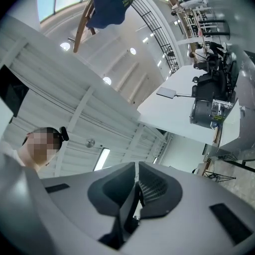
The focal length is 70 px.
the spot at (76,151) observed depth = 1.66 metres
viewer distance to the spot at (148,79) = 6.55 metres
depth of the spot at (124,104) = 1.94 metres
